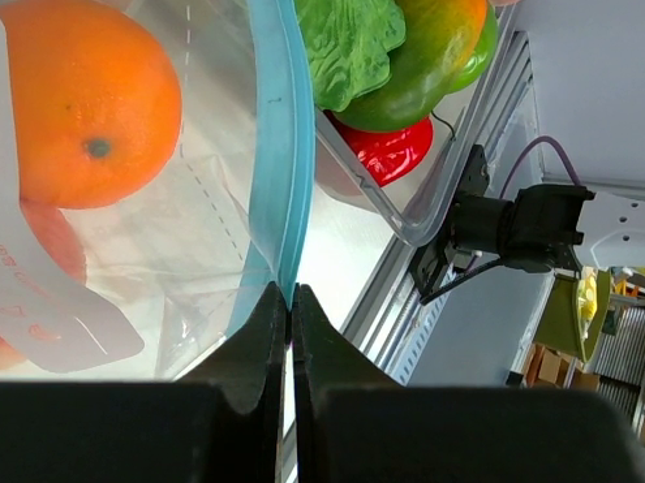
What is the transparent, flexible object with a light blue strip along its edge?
A zip-top plastic bag
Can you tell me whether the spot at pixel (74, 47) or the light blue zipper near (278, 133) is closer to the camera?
the light blue zipper near (278, 133)
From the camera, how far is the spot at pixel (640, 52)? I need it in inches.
26.5 inches
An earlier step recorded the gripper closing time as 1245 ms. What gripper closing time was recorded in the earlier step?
The recorded gripper closing time was 1245 ms.
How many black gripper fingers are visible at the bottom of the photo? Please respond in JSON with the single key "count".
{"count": 2}
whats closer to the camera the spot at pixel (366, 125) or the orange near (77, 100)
the orange near (77, 100)
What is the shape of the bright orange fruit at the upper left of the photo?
Round
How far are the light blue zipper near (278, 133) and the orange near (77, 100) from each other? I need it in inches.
3.0 inches
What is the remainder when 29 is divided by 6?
Five
